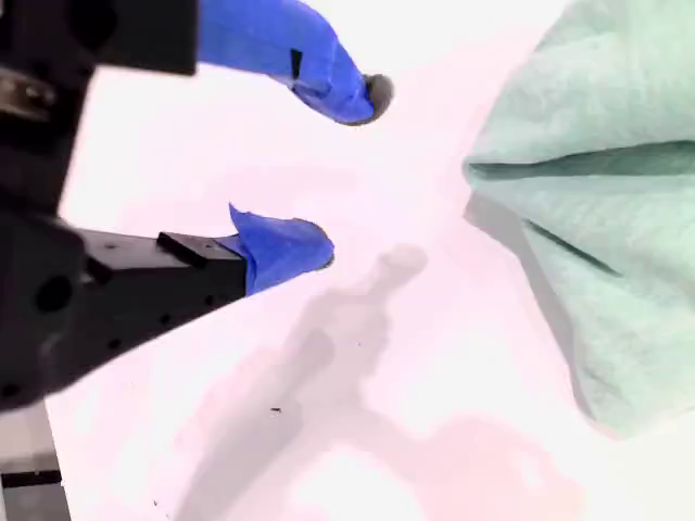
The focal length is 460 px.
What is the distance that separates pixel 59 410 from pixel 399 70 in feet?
0.925

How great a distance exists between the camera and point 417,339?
182mm

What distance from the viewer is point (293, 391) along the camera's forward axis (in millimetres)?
204

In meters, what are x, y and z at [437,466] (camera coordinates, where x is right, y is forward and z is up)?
(0.023, 0.166, -0.083)

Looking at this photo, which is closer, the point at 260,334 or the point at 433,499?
the point at 433,499

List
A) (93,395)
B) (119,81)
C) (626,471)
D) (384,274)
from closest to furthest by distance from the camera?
(626,471)
(384,274)
(93,395)
(119,81)

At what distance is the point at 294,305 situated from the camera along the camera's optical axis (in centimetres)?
21.7

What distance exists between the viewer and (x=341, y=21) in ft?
0.839

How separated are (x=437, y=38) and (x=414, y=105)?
3.7 centimetres

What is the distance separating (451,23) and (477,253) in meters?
0.120

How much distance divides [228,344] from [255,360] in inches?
0.83

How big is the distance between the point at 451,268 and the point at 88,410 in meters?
0.224

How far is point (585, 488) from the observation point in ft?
0.466

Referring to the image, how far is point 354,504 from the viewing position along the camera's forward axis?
0.175 meters

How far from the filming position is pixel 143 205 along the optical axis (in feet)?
0.980

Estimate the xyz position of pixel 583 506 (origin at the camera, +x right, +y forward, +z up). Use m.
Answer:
(0.063, 0.142, -0.083)

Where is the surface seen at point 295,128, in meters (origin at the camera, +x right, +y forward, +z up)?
(-0.040, 0.250, 0.072)

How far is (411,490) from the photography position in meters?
0.168

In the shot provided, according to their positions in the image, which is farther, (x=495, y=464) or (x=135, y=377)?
(x=135, y=377)

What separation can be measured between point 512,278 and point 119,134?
303mm

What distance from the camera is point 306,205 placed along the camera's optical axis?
0.231m

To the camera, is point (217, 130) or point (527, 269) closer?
point (527, 269)

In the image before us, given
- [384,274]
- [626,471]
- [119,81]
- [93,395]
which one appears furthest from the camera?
[119,81]
